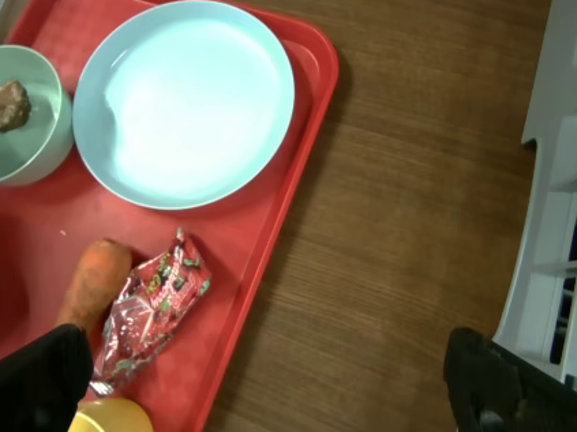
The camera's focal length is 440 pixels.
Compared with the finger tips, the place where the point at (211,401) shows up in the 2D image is lower.
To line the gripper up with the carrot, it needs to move 115mm left.
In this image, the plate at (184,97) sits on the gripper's left.
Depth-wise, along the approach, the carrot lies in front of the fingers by 187mm.
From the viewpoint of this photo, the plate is 378mm away.
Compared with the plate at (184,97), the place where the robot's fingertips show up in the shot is lower.
